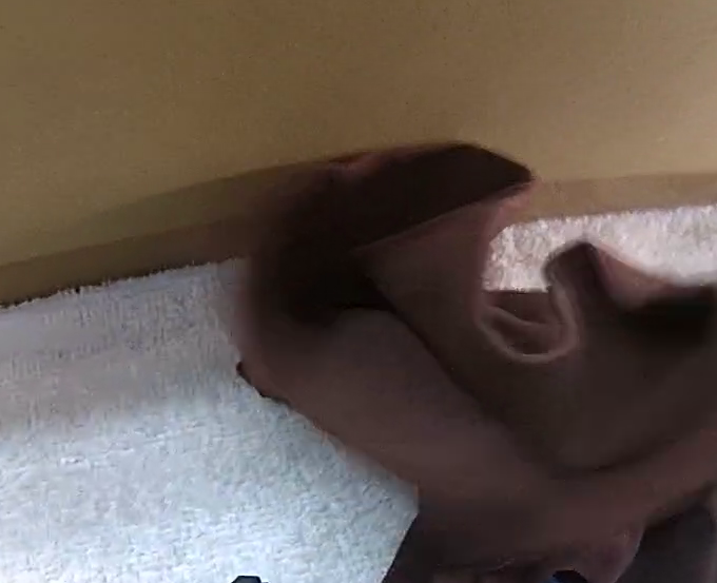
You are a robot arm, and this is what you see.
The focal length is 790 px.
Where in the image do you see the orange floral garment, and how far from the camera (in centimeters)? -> Not in frame.
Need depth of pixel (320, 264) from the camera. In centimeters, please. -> About 18.4 centimetres.
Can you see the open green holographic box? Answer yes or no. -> No.
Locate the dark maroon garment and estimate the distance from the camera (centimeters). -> (588, 406), 17.4 centimetres
